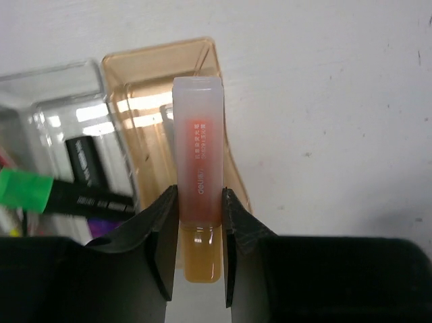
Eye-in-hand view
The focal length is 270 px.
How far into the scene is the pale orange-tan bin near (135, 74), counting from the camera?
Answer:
22.9 cm
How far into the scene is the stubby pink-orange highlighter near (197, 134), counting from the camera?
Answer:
12.4 cm
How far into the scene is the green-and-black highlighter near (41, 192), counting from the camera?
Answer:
18.9 cm
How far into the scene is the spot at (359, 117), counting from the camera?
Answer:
28.4 cm
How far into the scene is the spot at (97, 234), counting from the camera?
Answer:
23.4 cm
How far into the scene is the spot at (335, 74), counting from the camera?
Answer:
27.6 cm
